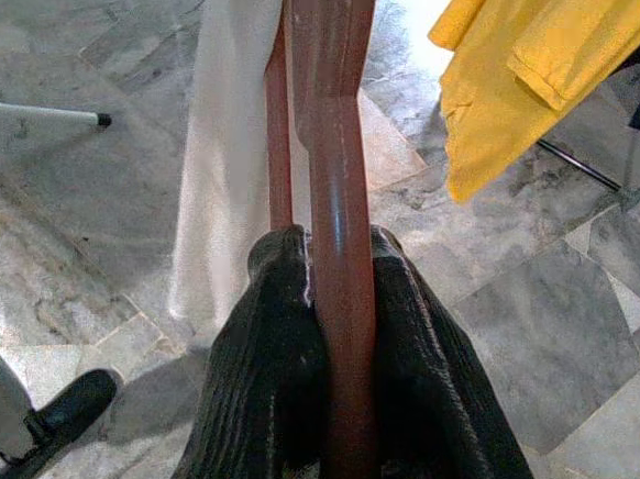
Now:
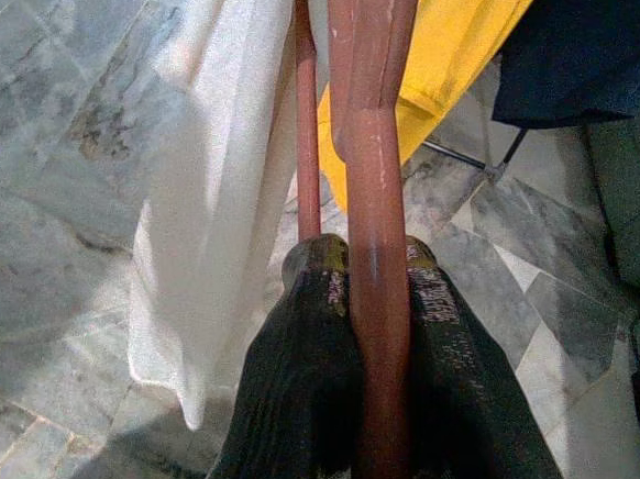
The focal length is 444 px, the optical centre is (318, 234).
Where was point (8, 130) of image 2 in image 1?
[167, 70]
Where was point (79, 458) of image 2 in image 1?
[163, 355]
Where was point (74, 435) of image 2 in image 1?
[163, 336]
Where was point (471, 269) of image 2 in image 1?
[574, 292]
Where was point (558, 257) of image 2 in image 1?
out of view
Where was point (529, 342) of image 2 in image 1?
[622, 385]
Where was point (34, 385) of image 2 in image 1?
[143, 285]
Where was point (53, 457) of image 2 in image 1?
[144, 348]
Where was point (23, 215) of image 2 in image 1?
[163, 144]
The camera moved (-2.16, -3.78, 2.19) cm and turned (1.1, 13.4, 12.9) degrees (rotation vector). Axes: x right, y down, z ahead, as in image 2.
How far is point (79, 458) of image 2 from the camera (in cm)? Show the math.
Same point in image 1: (163, 355)
Lens distortion: small
Corrected for the turn = (163, 355) rotated by (-1.1, -13.4, -12.9) degrees = (71, 426)
Shift in y = 426 − 458 = -32 px
Pixels from centre = 426 − 234 = 192 px
Depth = (focal length × move down − pixels from centre × move ahead) / shift = (444 × (-3.78) − 192 × 2.19) / (-32) = (-1678.32 − 420.48) / (-32) = -2098.8 / (-32) = 65.6 cm
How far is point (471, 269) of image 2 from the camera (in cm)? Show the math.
Same point in image 1: (574, 292)
Lens distortion: small
Corrected for the turn = (574, 292) rotated by (-1.1, -13.4, -12.9) degrees = (458, 252)
Shift in y = 252 − 269 = -17 px
Pixels from centre = 252 − 234 = 18 px
Depth = (focal length × move down − pixels from centre × move ahead) / shift = (444 × (-3.78) − 18 × 2.19) / (-17) = (-1678.32 − 39.42) / (-17) = -1717.74 / (-17) = 101.0 cm
